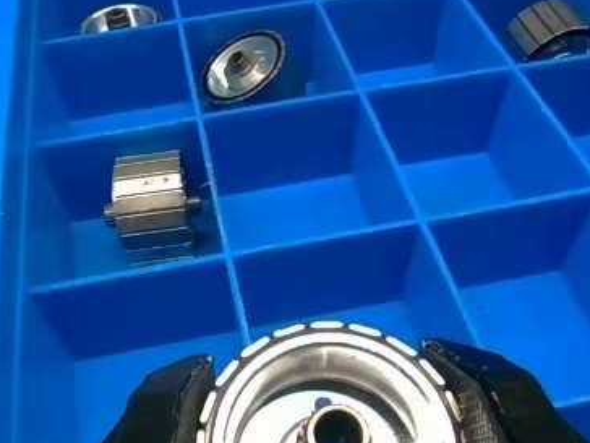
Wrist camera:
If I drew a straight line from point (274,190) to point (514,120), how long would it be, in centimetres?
roughly 8.0 cm

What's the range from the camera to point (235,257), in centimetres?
Maybe 15.8 cm.

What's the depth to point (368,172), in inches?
That's 8.0 in.

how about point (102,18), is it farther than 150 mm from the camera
Yes

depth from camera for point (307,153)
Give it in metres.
About 0.212 m from the camera.

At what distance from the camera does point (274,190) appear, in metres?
It's about 0.218 m away.

